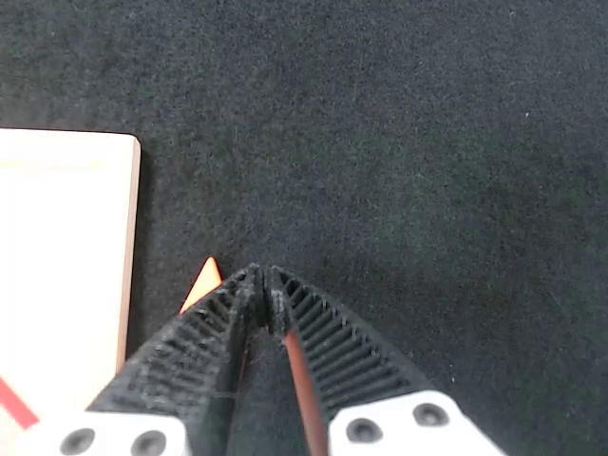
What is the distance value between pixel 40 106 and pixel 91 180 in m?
0.037

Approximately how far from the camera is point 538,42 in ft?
0.604

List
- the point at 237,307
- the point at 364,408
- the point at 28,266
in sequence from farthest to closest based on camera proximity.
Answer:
the point at 28,266
the point at 237,307
the point at 364,408

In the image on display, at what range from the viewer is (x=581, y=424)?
0.152 metres

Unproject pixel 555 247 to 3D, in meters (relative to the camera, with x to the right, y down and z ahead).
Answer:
(0.097, 0.010, 0.164)

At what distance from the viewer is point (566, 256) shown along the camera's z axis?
0.538ft

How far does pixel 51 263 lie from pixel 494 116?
17.4 cm

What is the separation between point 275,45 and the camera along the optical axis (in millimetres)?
173

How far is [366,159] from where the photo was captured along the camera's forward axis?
6.53 inches

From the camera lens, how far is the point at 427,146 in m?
0.169

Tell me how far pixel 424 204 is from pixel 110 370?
4.86 inches

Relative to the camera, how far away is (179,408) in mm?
79

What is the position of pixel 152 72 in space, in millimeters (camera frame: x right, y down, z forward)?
(-56, -57, 166)

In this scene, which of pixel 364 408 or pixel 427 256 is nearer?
pixel 364 408

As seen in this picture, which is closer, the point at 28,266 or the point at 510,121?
the point at 28,266

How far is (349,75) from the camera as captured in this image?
6.81 inches

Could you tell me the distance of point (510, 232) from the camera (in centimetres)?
16.4

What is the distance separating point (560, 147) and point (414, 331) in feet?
0.314

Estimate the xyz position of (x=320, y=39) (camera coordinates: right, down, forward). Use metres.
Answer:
(0.009, -0.074, 0.175)

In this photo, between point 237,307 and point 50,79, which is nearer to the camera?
point 237,307

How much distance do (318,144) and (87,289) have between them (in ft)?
0.315

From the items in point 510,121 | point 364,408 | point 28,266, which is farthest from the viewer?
point 510,121

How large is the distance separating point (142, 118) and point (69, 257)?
0.056 meters
